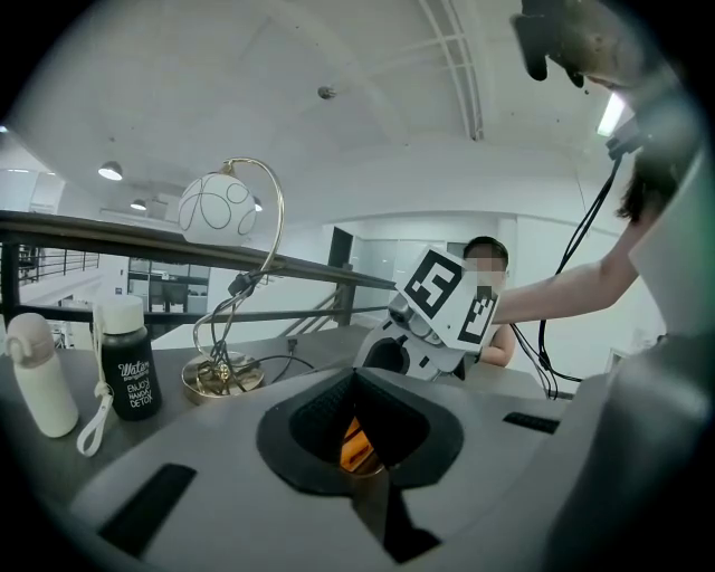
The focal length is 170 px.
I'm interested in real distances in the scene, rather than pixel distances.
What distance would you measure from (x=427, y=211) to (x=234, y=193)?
2550 millimetres

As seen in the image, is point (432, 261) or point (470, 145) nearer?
point (432, 261)

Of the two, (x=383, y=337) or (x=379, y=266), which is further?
(x=379, y=266)

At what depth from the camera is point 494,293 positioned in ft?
0.430

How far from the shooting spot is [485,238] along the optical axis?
1.928 ft

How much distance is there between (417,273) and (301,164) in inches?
167.08

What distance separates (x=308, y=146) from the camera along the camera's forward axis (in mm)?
2686

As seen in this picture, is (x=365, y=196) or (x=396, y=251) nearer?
(x=365, y=196)

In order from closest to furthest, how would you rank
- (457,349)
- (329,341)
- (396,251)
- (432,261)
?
1. (457,349)
2. (432,261)
3. (329,341)
4. (396,251)

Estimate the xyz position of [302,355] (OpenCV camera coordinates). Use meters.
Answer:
(-0.137, 0.187, 0.413)

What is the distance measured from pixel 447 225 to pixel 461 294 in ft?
13.833

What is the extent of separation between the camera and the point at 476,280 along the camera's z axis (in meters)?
0.121

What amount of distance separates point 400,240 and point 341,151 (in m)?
2.625

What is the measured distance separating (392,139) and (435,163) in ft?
2.891

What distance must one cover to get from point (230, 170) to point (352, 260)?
15.758 feet

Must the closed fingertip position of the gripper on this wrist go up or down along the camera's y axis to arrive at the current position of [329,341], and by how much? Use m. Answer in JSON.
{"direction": "down", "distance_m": 0.139}

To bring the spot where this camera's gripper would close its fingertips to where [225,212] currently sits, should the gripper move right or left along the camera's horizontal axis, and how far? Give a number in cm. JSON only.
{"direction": "left", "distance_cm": 18.9}

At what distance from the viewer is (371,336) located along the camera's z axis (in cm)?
22.0

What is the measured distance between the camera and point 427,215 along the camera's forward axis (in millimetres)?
2306

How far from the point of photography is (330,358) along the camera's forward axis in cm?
43.3

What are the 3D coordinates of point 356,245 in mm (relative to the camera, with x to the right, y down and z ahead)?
(79, -1203, 4996)

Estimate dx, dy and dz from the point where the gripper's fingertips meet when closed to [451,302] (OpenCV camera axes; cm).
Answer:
(7.4, -3.9, 2.0)

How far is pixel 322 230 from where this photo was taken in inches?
160.71

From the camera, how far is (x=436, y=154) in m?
2.086

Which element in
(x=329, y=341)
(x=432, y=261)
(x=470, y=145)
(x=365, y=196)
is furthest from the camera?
(x=365, y=196)

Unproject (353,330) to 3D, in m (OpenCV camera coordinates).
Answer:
(-0.003, 0.204, 0.743)

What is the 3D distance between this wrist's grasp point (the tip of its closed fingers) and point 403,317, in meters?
0.080
